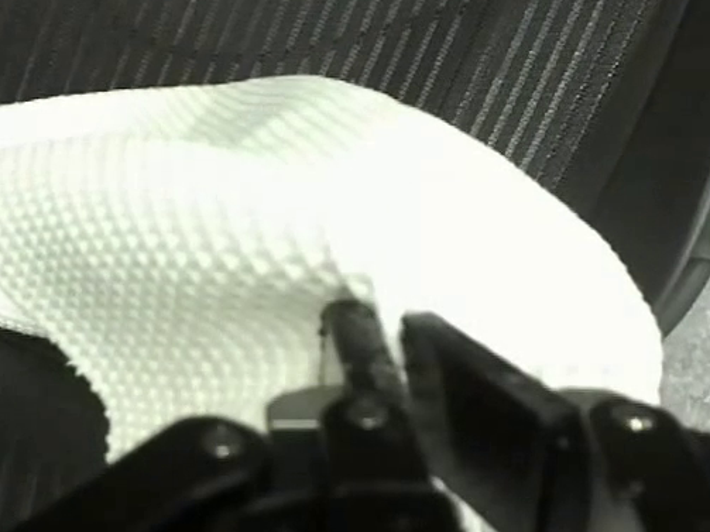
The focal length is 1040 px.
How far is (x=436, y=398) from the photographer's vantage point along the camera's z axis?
157 millimetres

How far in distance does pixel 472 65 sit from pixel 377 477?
42.7cm

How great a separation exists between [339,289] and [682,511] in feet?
0.261

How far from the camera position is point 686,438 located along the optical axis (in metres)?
0.128

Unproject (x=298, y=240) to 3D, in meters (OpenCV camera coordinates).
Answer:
(-0.010, -0.004, 0.177)

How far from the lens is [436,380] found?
6.22 inches

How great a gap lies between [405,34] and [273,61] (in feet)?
0.218

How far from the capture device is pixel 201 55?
49.3cm

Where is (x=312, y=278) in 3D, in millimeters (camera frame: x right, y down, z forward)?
(-8, 2, 177)

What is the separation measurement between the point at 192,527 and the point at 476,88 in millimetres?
432

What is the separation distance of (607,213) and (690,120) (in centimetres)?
5.6

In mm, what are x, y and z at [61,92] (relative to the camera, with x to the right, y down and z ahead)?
(-140, -83, 479)

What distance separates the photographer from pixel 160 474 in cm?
11.3

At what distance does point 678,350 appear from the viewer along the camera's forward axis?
1080 mm

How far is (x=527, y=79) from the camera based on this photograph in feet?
1.709

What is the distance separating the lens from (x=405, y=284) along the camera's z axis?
0.583 feet

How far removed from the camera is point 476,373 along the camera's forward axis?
0.480 feet
